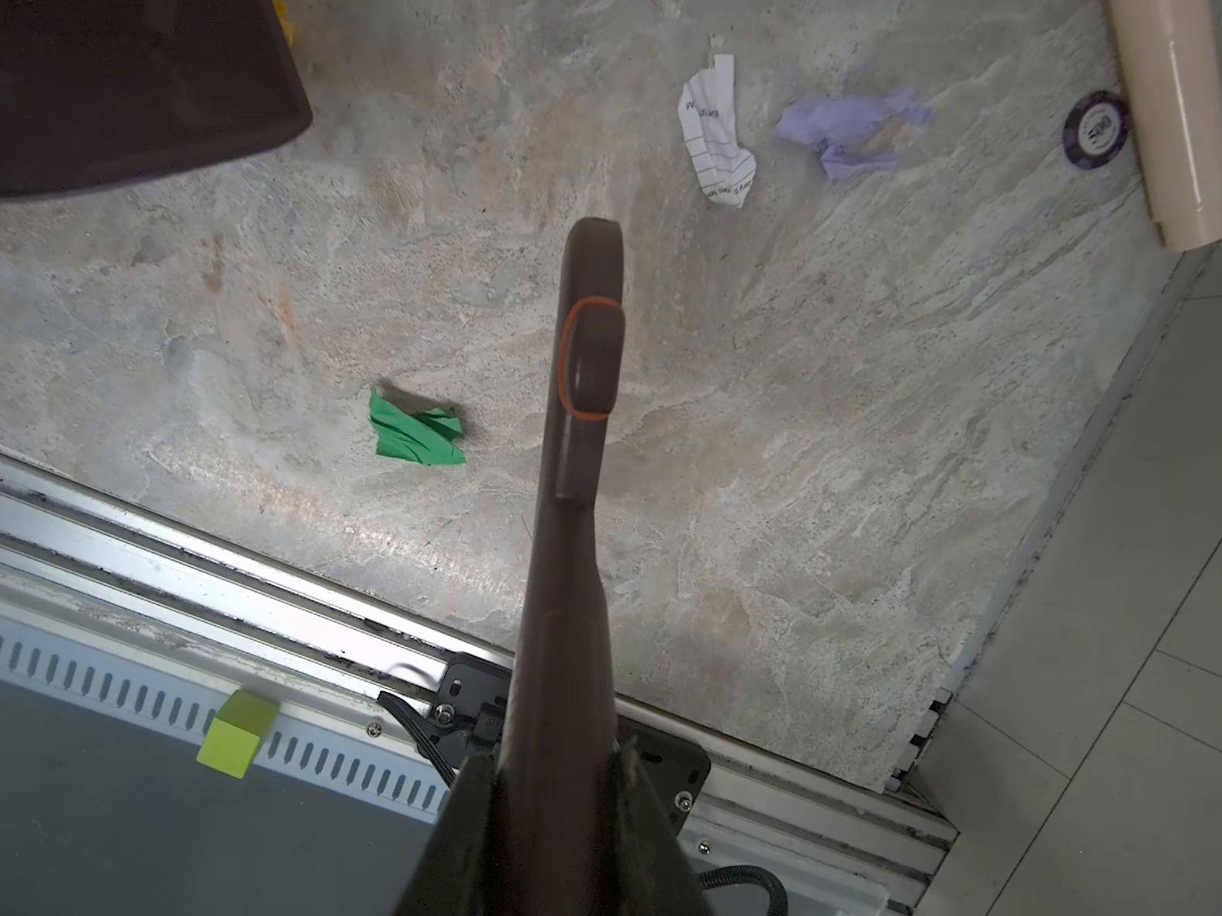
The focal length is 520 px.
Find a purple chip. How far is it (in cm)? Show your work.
Location: (1094, 131)
Edges: (1062, 130), (1129, 130)
Size in pixels = 1129 - 1062 = 67 px
True size ≈ 4.0 cm
Depth = focal length × true size / size in pixels = 520 × 4.0 / 67 = 31.0 cm
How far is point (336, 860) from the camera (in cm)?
36.7
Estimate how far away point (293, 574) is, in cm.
33.5
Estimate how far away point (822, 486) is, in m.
0.350
